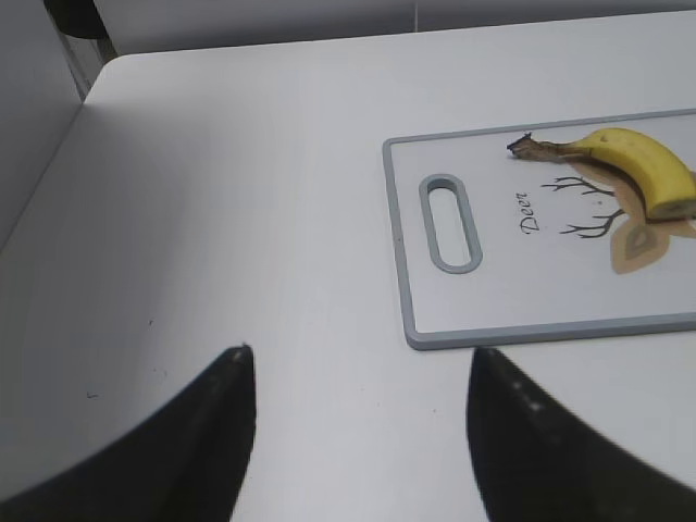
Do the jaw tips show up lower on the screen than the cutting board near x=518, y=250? yes
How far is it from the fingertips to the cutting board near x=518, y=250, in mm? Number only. 328
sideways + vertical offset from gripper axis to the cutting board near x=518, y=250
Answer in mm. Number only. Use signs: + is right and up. [127, -79]
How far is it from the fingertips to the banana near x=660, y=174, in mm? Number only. 397
